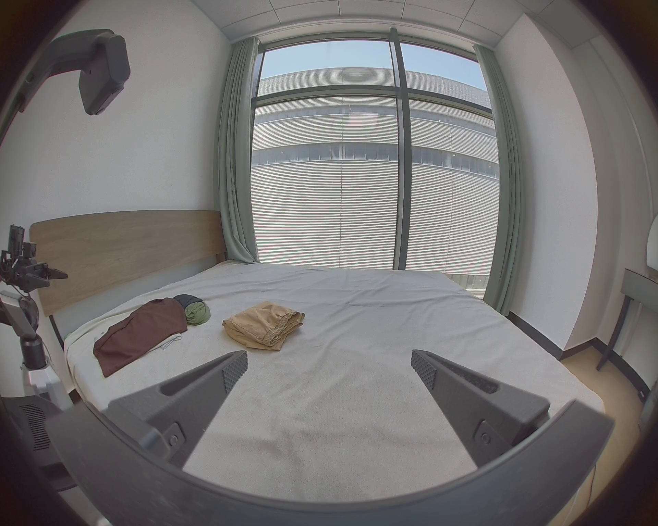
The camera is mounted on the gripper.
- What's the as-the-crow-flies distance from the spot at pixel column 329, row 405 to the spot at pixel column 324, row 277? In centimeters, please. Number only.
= 92.1
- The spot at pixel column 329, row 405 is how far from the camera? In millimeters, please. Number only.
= 323
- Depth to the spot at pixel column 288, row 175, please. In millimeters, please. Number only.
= 1482
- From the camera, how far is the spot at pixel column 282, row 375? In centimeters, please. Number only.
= 40.8
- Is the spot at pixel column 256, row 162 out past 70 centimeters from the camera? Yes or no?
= yes
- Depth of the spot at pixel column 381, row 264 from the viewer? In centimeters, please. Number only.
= 159.5
